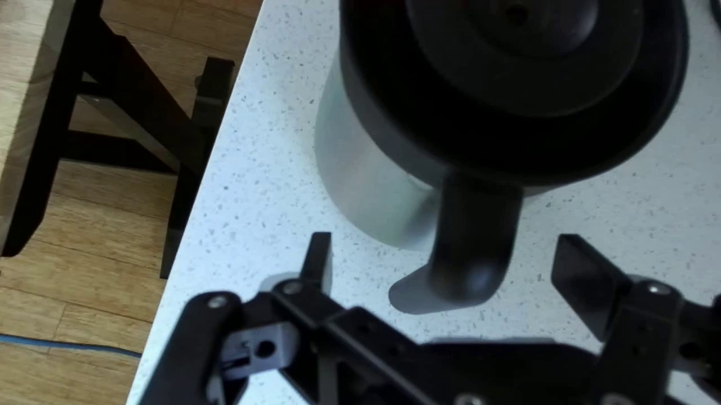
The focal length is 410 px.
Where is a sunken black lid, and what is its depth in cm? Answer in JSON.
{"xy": [514, 91], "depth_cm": 13.6}
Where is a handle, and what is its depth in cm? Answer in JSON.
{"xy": [454, 283], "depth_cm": 14.4}
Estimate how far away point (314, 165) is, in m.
0.308
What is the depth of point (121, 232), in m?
1.152
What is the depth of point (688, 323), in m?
0.110
